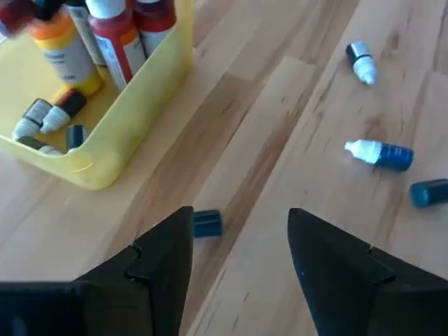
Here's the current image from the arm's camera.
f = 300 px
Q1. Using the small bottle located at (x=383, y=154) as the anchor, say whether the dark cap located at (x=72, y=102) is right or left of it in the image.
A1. left

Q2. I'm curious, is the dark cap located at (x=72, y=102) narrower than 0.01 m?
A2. No

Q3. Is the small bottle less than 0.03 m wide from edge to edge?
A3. Yes

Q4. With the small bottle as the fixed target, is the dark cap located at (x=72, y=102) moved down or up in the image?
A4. down

